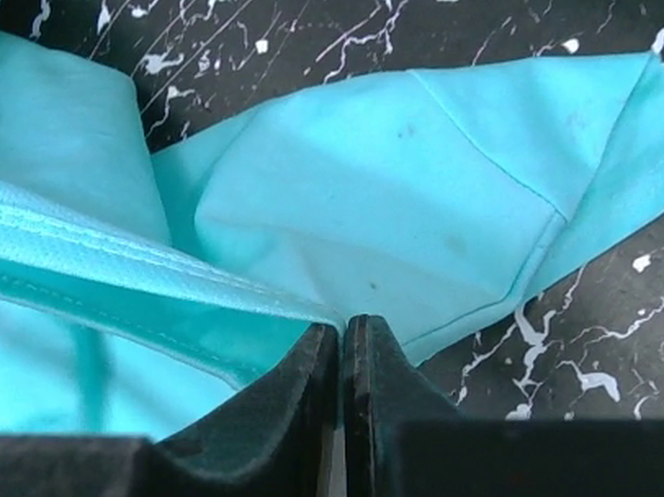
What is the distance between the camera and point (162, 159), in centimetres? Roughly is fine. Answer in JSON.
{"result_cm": 31}
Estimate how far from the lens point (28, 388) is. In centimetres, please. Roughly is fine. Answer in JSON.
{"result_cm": 29}
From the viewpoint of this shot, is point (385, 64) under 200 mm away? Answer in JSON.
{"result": false}
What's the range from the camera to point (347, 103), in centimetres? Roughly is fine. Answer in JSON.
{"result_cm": 27}
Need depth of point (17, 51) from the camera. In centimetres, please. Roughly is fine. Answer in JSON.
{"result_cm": 31}
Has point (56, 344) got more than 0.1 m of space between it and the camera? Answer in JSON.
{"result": true}
